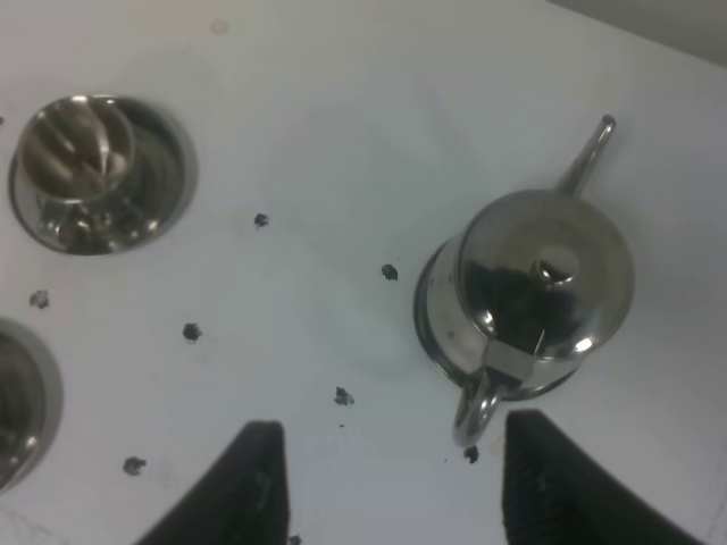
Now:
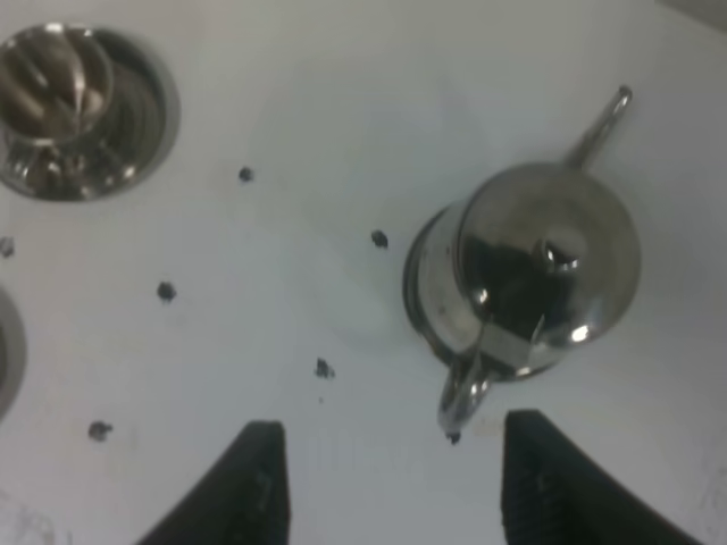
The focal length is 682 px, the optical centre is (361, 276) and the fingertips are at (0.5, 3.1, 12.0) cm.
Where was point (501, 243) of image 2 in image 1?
[499, 266]
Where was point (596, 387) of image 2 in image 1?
[608, 401]
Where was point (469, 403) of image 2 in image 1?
[480, 418]
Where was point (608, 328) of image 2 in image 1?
[608, 339]
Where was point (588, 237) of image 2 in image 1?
[581, 255]
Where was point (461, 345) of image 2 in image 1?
[471, 365]
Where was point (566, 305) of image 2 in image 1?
[567, 320]
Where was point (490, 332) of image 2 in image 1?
[494, 348]
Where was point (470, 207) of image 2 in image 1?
[468, 234]
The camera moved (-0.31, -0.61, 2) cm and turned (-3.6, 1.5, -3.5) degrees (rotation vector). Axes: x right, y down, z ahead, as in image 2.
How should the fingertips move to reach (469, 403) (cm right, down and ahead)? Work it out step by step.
In image 1: (480, 418)
Lens distortion: small
Corrected for the turn = (480, 418) rotated by (3.6, -1.5, 3.5) degrees = (453, 380)
Parallax in y = 380 − 403 = -23 px
Pixels from centre = 380 − 276 = 104 px
Depth = (focal length × move down − pixels from centre × move ahead) ÷ parallax = (682 × (-0.61) − 104 × 2) ÷ (-23) = (-416.02 − 208) ÷ (-23) = -624.02 ÷ (-23) = 27.1 cm
Right of the camera = (x − centre x) × depth ÷ focal length = (469 − 361) × 27.1 ÷ 682 = 4.3 cm
Down from the camera = (y − centre y) × depth ÷ focal length = (403 − 276) × 27.1 ÷ 682 = 5.0 cm
From the fingertips = (right, down, depth) − fingertips = (4.3, 5.0, 27.1) − (0.5, 3.1, 12.0) = (3.8, 1.9, 15.1) cm
Between the fingers? no
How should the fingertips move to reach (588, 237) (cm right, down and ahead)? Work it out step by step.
In image 1: (581, 255)
Lens distortion: small
Corrected for the turn = (581, 255) rotated by (3.6, -1.5, 3.5) degrees = (564, 225)
Parallax in x = 564 − 588 = -24 px
Pixels from centre = 564 − 361 = 203 px
Depth = (focal length × move right − pixels from centre × move ahead) ÷ parallax = (682 × (-0.31) − 203 × 2) ÷ (-24) = (-211.42 − 406) ÷ (-24) = -617.42 ÷ (-24) = 25.7 cm
Right of the camera = (x − centre x) × depth ÷ focal length = (588 − 361) × 25.7 ÷ 682 = 8.6 cm
Down from the camera = (y − centre y) × depth ÷ focal length = (237 − 276) × 25.7 ÷ 682 = -1.5 cm
From the fingertips = (right, down, depth) − fingertips = (8.6, -1.5, 25.7) − (0.5, 3.1, 12.0) = (8.1, -4.6, 13.7) cm
Between the fingers? no
